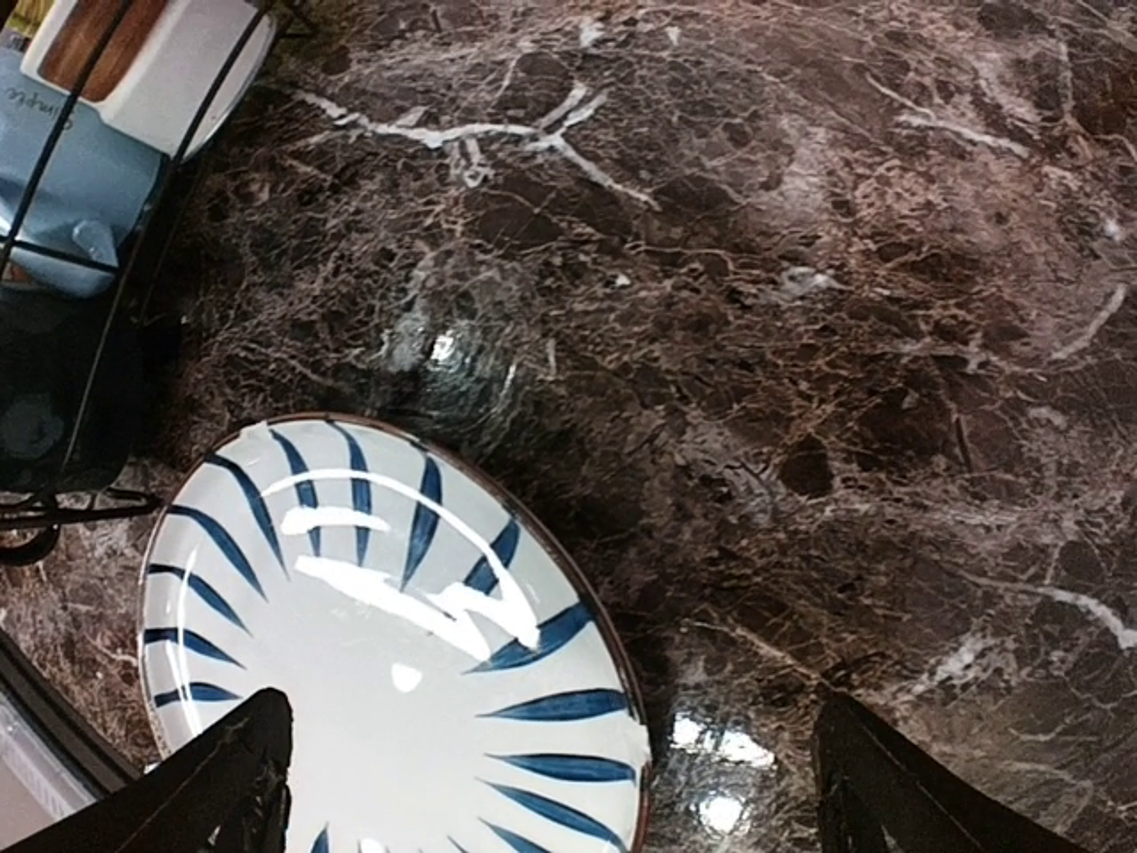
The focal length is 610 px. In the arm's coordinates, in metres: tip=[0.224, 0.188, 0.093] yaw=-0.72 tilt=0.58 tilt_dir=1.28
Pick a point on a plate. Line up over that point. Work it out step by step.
Plate: pixel (333, 564)
Spot straight below the gripper: (612, 651)
Error right in the picture ≈ -0.092 m
Error up in the picture ≈ 0.017 m
Picture right, in the arm's axes = (cos(yaw), sin(yaw)) = (cos(-0.72), sin(-0.72)) = (0.752, -0.659)
Picture up, in the arm's axes = (-sin(yaw), cos(yaw)) = (0.659, 0.752)
Move = error right · picture right + error up · picture up = -0.092 · (0.752, -0.659) + 0.017 · (0.659, 0.752) = (-0.058, 0.073) m
Target = tip + move = (0.224, 0.188) + (-0.058, 0.073) = (0.166, 0.261) m
Length of the move = √((-0.058)² + 0.073²) = 0.093 m
Already lined up (within 0.02 m)? 0.093 ≥ 0.02, so no
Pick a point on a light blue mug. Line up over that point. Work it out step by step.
Light blue mug: pixel (100, 178)
Spot straight below the gripper: (612, 651)
Error right in the picture ≈ -0.207 m
Error up in the picture ≈ 0.166 m
Picture right, in the arm's axes = (cos(yaw), sin(yaw)) = (cos(-0.72), sin(-0.72)) = (0.752, -0.659)
Picture up, in the arm's axes = (-sin(yaw), cos(yaw)) = (0.659, 0.752)
Move = error right · picture right + error up · picture up = -0.207 · (0.752, -0.659) + 0.166 · (0.659, 0.752) = (-0.046, 0.261) m
Target = tip + move = (0.224, 0.188) + (-0.046, 0.261) = (0.178, 0.449) m
Length of the move = √((-0.046)² + 0.261²) = 0.265 m
Already lined up (within 0.02 m)? 0.265 ≥ 0.02, so no
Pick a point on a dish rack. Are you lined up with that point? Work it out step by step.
Dish rack: pixel (73, 489)
Spot straight below the gripper: (612, 651)
Error right in the picture ≈ -0.218 m
Error up in the picture ≈ 0.036 m
Picture right, in the arm's axes = (cos(yaw), sin(yaw)) = (cos(-0.72), sin(-0.72)) = (0.752, -0.659)
Picture up, in the arm's axes = (-sin(yaw), cos(yaw)) = (0.659, 0.752)
Move = error right · picture right + error up · picture up = -0.218 · (0.752, -0.659) + 0.036 · (0.659, 0.752) = (-0.140, 0.171) m
Target = tip + move = (0.224, 0.188) + (-0.140, 0.171) = (0.084, 0.359) m
Length of the move = √((-0.140)² + 0.171²) = 0.221 m
Lined up (within 0.02 m)? 0.221 ≥ 0.02, so no
